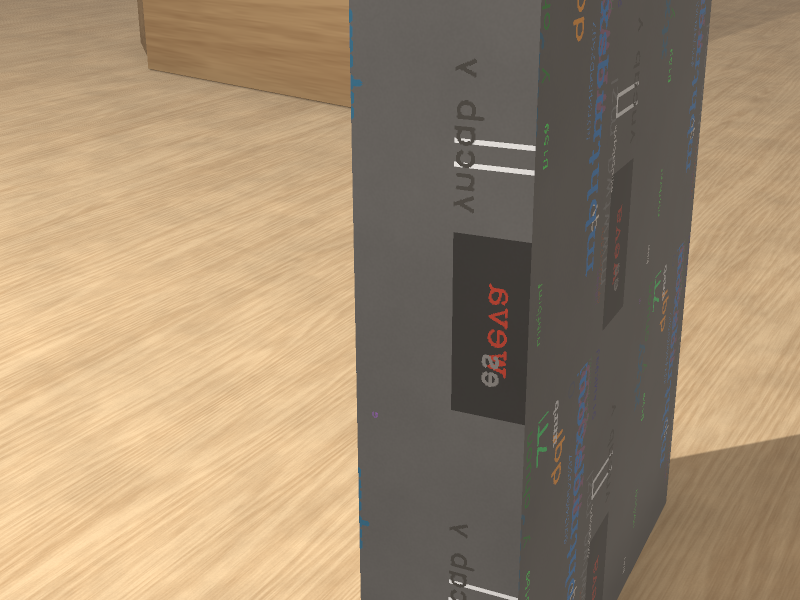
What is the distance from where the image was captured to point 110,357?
707 millimetres

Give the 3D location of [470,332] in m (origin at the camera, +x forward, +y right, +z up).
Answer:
(0.316, 0.019, -0.009)

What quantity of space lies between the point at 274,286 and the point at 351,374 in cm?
16.3

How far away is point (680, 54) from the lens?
1.388ft

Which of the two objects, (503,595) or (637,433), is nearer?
(503,595)

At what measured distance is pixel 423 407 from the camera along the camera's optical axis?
1.085 feet

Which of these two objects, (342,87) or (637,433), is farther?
(342,87)

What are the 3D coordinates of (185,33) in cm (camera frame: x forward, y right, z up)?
(158.7, -29.7, 36.9)

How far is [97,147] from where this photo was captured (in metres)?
1.22

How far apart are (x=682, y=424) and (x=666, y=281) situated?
17.9cm

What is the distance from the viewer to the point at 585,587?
1.366ft

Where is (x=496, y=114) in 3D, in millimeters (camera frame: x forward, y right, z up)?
(291, 25, 47)

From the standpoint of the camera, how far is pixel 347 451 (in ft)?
1.95

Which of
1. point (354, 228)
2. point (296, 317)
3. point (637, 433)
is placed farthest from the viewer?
point (296, 317)

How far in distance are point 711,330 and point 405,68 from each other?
494 millimetres

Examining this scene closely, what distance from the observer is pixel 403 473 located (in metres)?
0.34

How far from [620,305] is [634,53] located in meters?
0.09

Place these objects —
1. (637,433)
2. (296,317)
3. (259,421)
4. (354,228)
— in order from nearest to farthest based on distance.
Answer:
(354,228) < (637,433) < (259,421) < (296,317)

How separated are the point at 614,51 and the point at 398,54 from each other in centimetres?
7.9

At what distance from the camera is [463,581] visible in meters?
0.34

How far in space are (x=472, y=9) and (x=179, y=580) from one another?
30.1 cm

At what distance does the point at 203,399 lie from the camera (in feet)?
2.14

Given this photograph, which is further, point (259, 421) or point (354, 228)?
point (259, 421)
